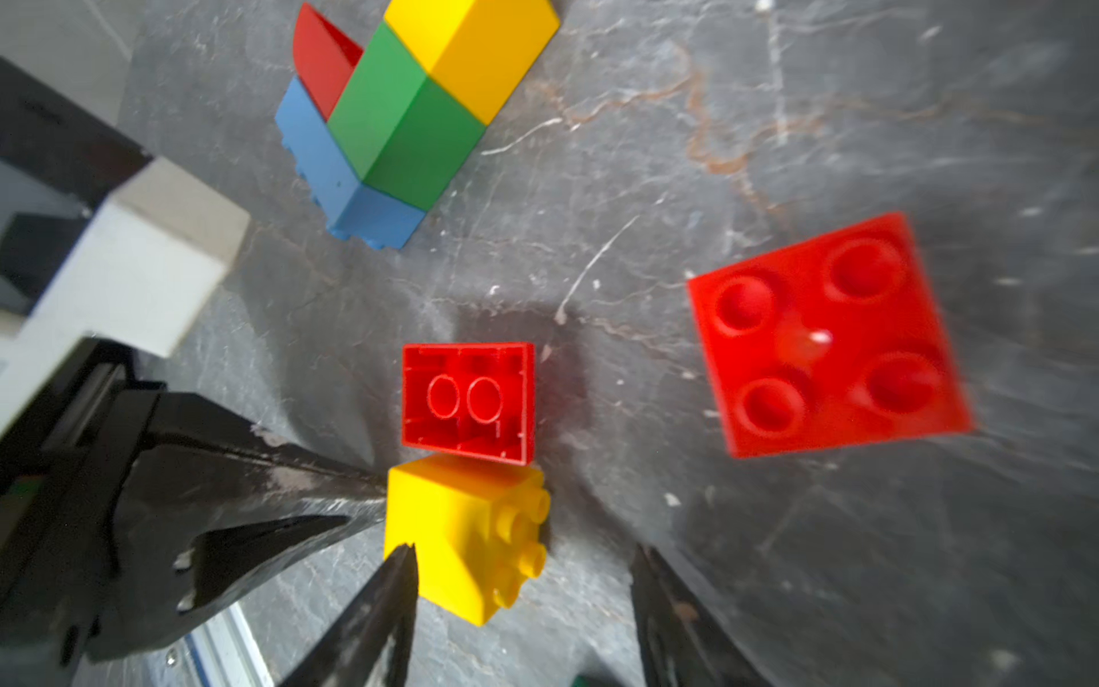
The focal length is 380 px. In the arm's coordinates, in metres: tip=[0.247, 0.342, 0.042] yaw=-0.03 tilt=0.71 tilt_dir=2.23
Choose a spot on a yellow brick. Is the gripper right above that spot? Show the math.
Yellow brick: at (458, 530)
Where the gripper would land: (577, 523)
Error right in the picture ≈ -0.021 m
Error up in the picture ≈ 0.004 m
Picture right, in the arm's axes = (cos(yaw), sin(yaw)) = (cos(-0.03), sin(-0.03)) = (1.000, -0.030)
Picture up, in the arm's axes = (-sin(yaw), cos(yaw)) = (0.030, 1.000)
Move = error right × picture right + error up × picture up = -0.021 × (1.000, -0.030) + 0.004 × (0.030, 1.000) = (-0.021, 0.005) m
Goal = tip + move = (0.247, 0.342) + (-0.021, 0.005) = (0.226, 0.347) m
Length of the move = √((-0.021)² + 0.005²) = 0.022 m
Lined up (within 0.02 m)? 0.022 ≥ 0.02, so no
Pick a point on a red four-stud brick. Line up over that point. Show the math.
Red four-stud brick: at (826, 339)
Where the gripper would land: (577, 523)
Error right in the picture ≈ 0.059 m
Error up in the picture ≈ 0.049 m
Picture right, in the arm's axes = (cos(yaw), sin(yaw)) = (cos(-0.03), sin(-0.03)) = (1.000, -0.030)
Picture up, in the arm's axes = (-sin(yaw), cos(yaw)) = (0.030, 1.000)
Move = error right × picture right + error up × picture up = 0.059 × (1.000, -0.030) + 0.049 × (0.030, 1.000) = (0.060, 0.047) m
Goal = tip + move = (0.247, 0.342) + (0.060, 0.047) = (0.307, 0.389) m
Length of the move = √(0.060² + 0.047²) = 0.076 m
Lined up already (within 0.02 m)? 0.076 ≥ 0.02, so no
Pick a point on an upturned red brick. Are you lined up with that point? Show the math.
Upturned red brick: at (470, 401)
Where the gripper would land: (577, 523)
Error right in the picture ≈ -0.025 m
Error up in the picture ≈ 0.035 m
Picture right, in the arm's axes = (cos(yaw), sin(yaw)) = (cos(-0.03), sin(-0.03)) = (1.000, -0.030)
Picture up, in the arm's axes = (-sin(yaw), cos(yaw)) = (0.030, 1.000)
Move = error right × picture right + error up × picture up = -0.025 × (1.000, -0.030) + 0.035 × (0.030, 1.000) = (-0.024, 0.036) m
Goal = tip + move = (0.247, 0.342) + (-0.024, 0.036) = (0.223, 0.378) m
Length of the move = √((-0.024)² + 0.036²) = 0.043 m
Lined up (within 0.02 m)? 0.043 ≥ 0.02, so no
